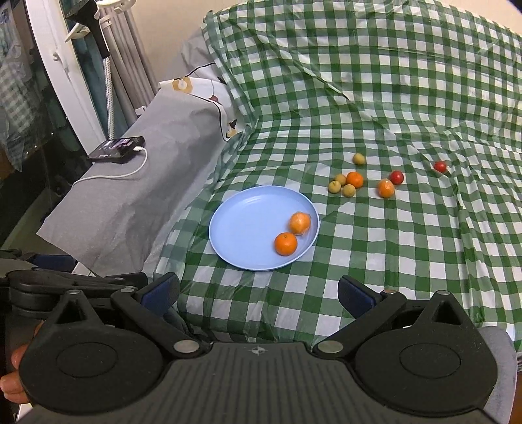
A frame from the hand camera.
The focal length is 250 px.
Q: Counting objects from the left edge of the photo, would the phone be counted before the bare orange at pixel (354, 178)?
A: Yes.
Q: If the camera pans right, will the phone drift toward the middle of the frame?
A: No.
